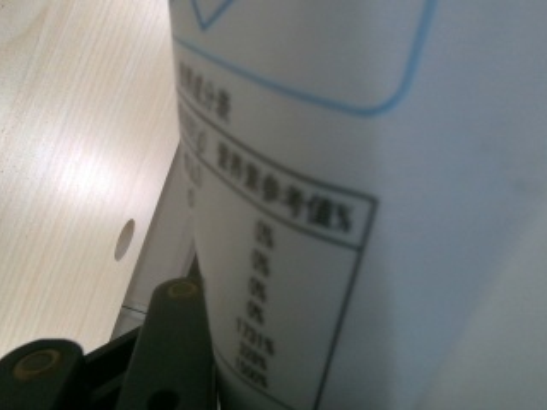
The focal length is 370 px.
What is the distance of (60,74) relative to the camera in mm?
204

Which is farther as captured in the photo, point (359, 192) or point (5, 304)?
point (5, 304)

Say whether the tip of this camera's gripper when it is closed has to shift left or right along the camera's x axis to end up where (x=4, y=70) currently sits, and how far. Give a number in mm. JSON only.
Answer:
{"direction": "left", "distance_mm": 127}

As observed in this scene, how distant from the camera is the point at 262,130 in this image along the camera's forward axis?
4.4 centimetres

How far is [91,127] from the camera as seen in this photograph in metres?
0.258

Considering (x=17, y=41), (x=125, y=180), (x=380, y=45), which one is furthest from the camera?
(x=125, y=180)

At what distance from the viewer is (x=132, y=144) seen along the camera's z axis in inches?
13.66

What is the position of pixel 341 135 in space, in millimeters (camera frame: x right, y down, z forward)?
(7, -8, 41)

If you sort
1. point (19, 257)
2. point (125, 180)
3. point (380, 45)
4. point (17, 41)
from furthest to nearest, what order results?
point (125, 180) > point (19, 257) > point (17, 41) > point (380, 45)

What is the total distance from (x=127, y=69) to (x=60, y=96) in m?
0.088

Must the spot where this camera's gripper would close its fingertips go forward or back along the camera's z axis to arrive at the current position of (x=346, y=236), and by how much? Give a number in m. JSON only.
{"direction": "back", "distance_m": 0.067}

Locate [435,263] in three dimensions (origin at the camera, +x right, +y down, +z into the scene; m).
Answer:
(0.020, 0.007, 0.047)

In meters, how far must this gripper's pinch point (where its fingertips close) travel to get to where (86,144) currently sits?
0.206

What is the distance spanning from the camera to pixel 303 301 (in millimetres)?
51

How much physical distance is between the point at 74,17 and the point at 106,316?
13.21 inches

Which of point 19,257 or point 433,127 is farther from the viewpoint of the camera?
point 19,257

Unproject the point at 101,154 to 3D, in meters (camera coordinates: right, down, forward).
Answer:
(-0.134, -0.040, 0.287)

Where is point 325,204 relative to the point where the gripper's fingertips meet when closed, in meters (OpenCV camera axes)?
(0.000, -0.007, -0.068)

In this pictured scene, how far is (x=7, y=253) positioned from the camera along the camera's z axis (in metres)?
0.203

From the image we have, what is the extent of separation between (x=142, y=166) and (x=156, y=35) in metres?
0.135

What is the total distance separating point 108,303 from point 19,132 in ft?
0.929

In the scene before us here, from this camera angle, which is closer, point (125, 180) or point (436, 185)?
point (436, 185)

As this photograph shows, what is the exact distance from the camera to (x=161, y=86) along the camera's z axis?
1.235 ft

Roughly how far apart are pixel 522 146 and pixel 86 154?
27.5 cm

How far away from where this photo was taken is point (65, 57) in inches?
8.03

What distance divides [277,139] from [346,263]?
1.8 centimetres

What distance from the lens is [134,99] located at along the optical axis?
1.047 ft
